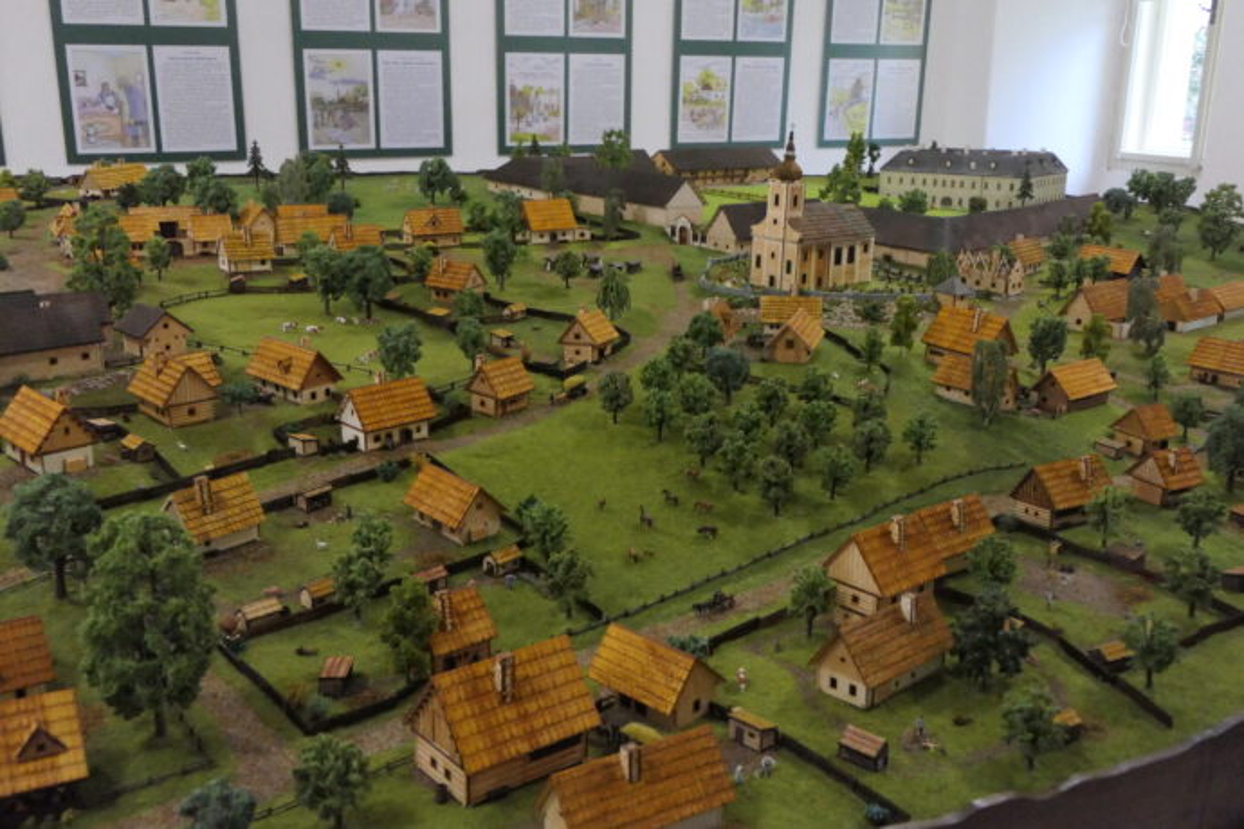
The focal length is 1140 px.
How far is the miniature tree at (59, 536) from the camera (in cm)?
124.1
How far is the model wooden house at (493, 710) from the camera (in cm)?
103.4
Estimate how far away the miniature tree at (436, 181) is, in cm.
373.1
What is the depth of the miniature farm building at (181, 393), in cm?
188.8
